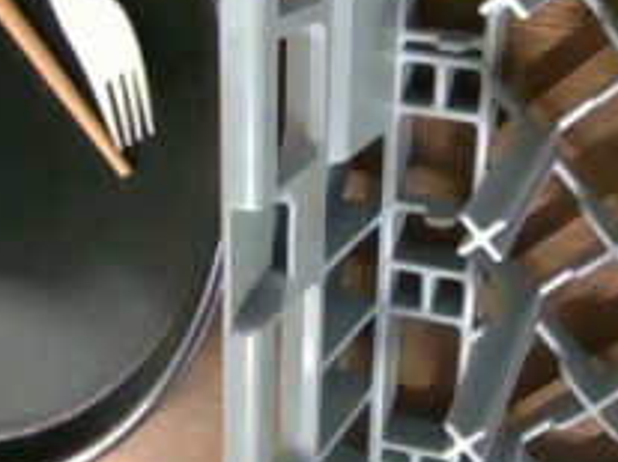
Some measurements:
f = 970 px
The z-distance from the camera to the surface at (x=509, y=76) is 29 centimetres.
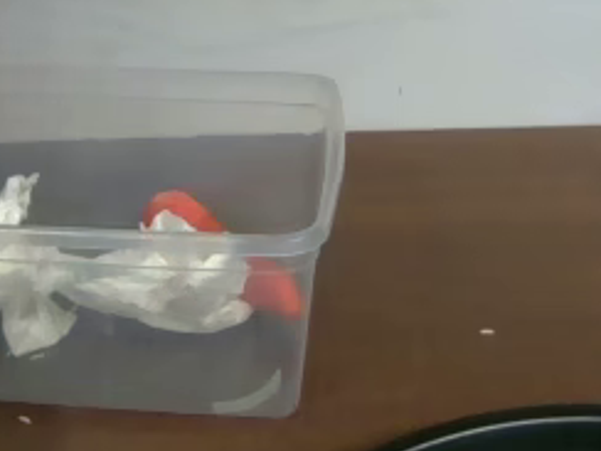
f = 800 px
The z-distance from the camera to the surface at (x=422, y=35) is 60 centimetres.
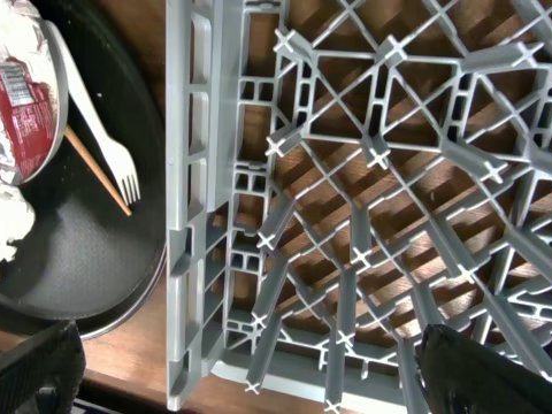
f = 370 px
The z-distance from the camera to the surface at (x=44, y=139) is 29 centimetres.
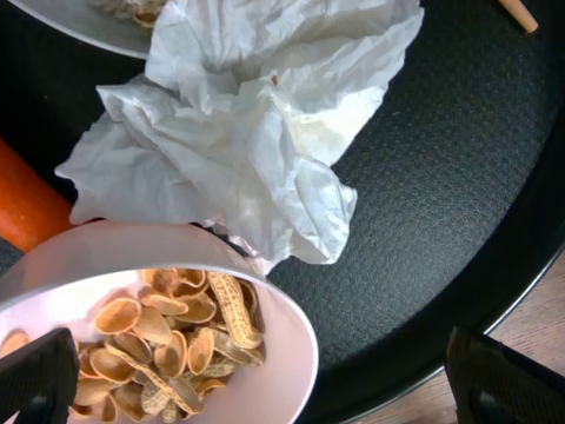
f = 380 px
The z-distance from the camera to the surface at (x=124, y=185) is 12 centimetres.
